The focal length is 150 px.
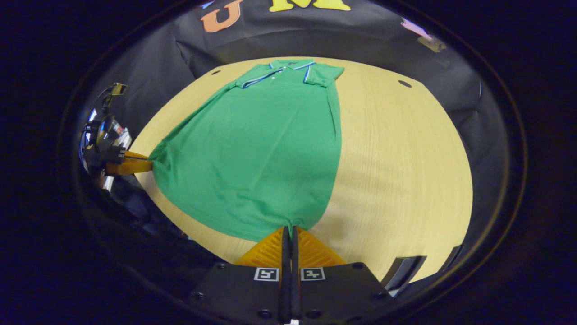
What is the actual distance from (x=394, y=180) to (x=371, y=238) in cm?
8.9

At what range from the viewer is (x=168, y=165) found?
220mm

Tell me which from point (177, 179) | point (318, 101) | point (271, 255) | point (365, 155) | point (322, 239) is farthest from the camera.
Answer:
point (318, 101)

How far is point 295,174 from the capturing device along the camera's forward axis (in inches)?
6.98

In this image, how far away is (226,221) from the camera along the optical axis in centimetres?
15.6

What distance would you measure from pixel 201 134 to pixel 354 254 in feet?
1.107

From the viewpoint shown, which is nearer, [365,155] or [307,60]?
[365,155]

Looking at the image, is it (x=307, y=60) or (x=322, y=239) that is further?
(x=307, y=60)

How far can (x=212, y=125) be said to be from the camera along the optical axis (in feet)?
0.845

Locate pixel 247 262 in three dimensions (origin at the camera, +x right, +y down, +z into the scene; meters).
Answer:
(-0.028, 0.074, 0.074)

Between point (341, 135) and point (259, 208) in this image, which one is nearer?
point (259, 208)

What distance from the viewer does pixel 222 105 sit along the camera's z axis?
296mm

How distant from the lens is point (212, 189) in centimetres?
18.1

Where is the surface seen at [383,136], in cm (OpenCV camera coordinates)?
(15.1, -5.3, 19.1)

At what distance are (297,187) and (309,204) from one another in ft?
0.086

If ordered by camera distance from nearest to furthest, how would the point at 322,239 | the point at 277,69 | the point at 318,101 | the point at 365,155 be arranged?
the point at 322,239 < the point at 365,155 < the point at 318,101 < the point at 277,69

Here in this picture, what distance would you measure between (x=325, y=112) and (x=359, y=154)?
107mm

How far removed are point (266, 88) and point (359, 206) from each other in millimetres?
342

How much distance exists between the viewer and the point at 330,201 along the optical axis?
0.504 feet

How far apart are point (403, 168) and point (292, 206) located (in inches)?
6.53

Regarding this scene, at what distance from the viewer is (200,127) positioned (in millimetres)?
264

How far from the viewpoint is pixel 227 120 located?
10.16 inches

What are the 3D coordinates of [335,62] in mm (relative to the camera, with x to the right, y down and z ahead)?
(174, -443, 388)
